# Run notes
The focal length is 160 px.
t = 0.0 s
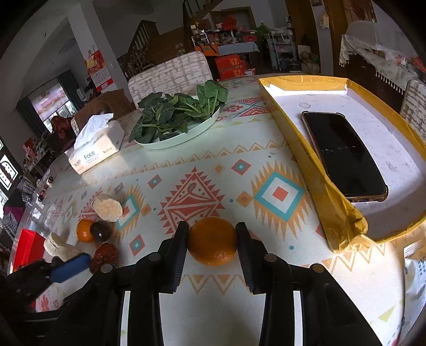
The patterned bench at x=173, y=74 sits 63.3 centimeters from the camera.
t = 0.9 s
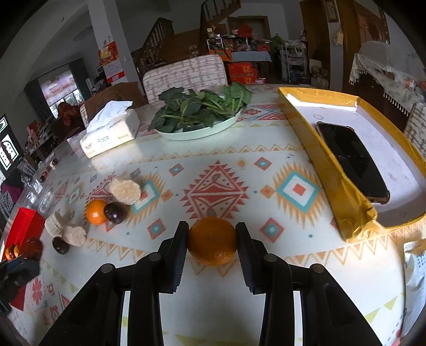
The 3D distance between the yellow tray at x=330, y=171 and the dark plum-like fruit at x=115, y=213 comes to 22.7 centimeters.
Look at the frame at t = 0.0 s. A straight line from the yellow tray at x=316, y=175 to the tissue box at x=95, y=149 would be 38.7 centimeters long.
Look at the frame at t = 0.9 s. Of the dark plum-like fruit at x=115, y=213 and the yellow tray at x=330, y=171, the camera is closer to the yellow tray.
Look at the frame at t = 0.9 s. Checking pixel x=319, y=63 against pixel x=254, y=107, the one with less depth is pixel x=254, y=107.
